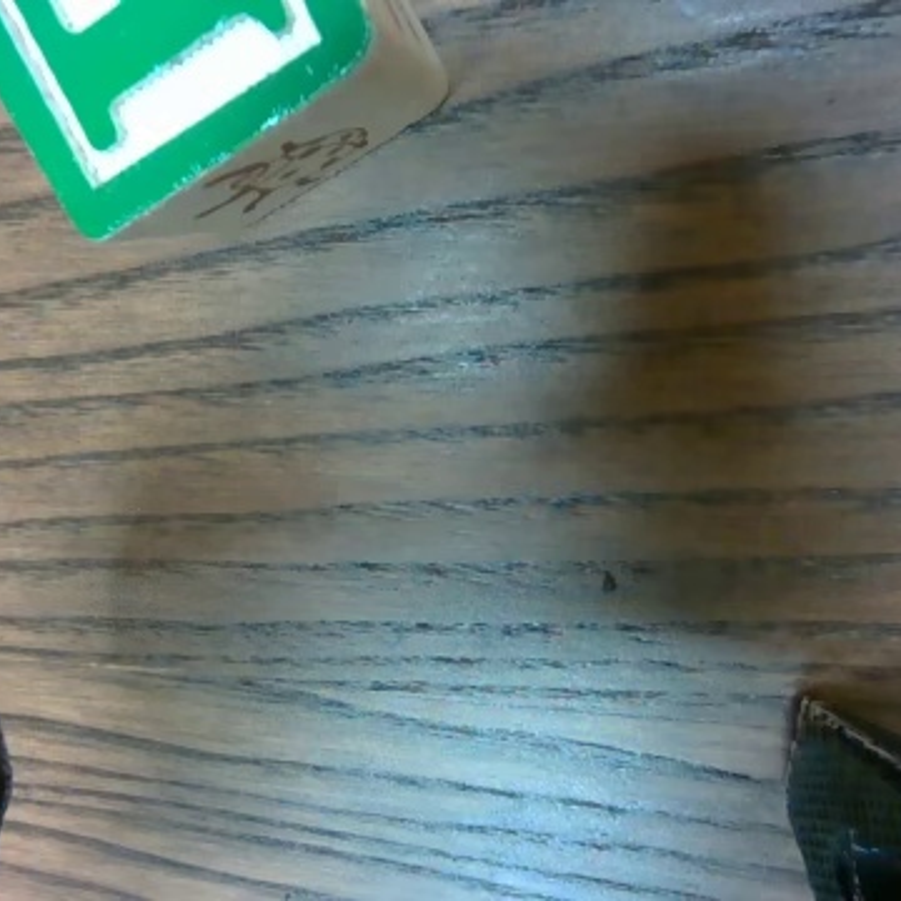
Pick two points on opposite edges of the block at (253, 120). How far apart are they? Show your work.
Actual span ≈ 3.8 cm
Edges: (16, 120), (414, 120)
Apparent span = 414 − 16 = 398 px
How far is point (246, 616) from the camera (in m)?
0.11
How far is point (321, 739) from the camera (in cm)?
11.5
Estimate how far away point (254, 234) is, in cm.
9.7
